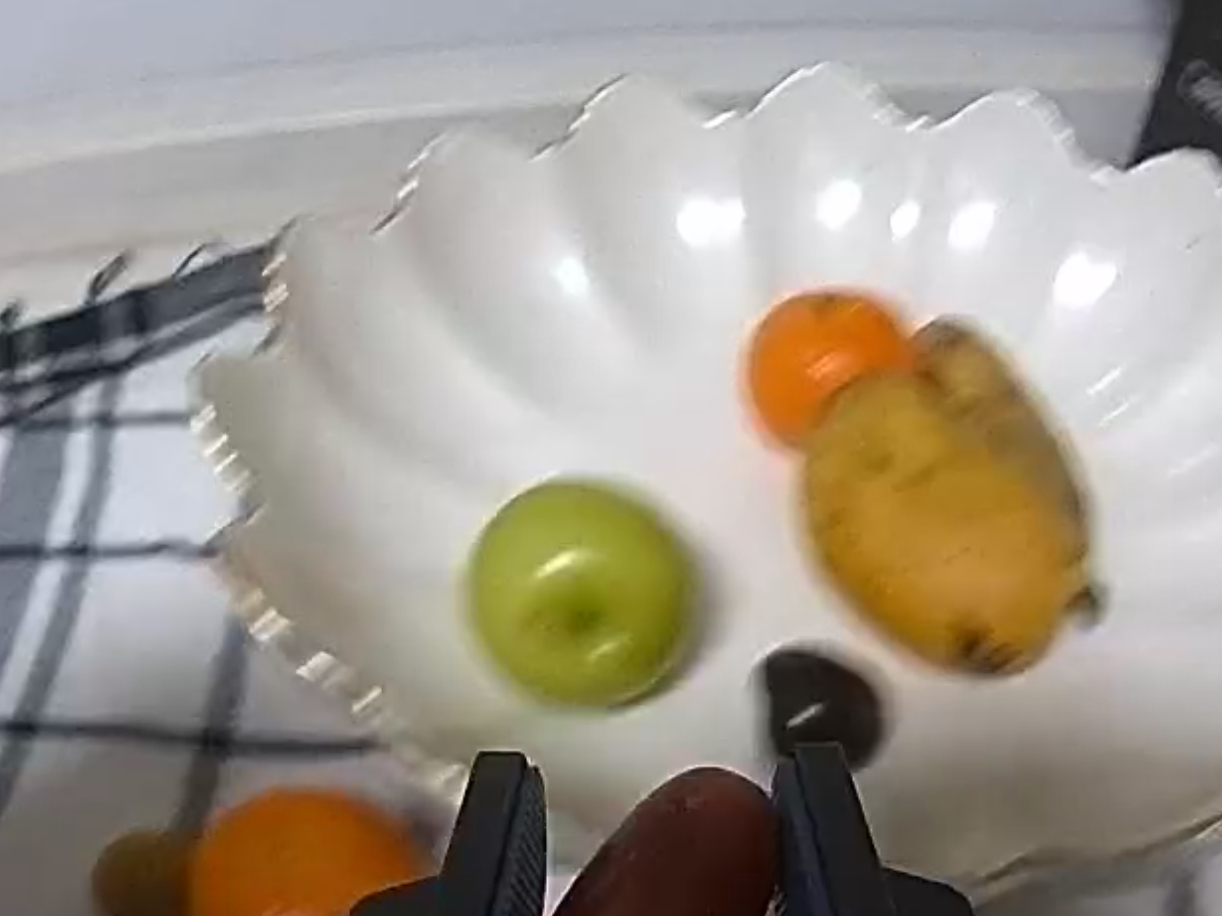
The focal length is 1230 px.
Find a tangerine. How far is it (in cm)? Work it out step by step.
Pixel: (827, 360)
Edges: (748, 406), (883, 302)
Span in pixels = sqrt((883 - 748)^2 + (406 - 302)^2) = 170 px
Actual span ≈ 4.5 cm
Depth = focal length * actual span / span in pixels = 1230 * 4.5 / 170 = 32.6 cm
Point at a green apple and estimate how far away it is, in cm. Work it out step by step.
Pixel: (579, 618)
Edges: (463, 597), (702, 597)
Span in pixels = 702 - 463 = 239 px
Actual span ≈ 4.9 cm
Depth = focal length * actual span / span in pixels = 1230 * 4.9 / 239 = 25.2 cm
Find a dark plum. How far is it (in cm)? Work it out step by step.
Pixel: (821, 698)
Edges: (762, 697), (886, 717)
Span in pixels = sqrt((886 - 762)^2 + (717 - 697)^2) = 126 px
Actual span ≈ 2.5 cm
Depth = focal length * actual span / span in pixels = 1230 * 2.5 / 126 = 24.4 cm
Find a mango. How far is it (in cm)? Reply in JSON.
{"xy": [936, 529], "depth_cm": 25.6}
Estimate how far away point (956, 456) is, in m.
0.265
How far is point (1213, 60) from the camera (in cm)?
37.7
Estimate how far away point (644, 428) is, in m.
0.345
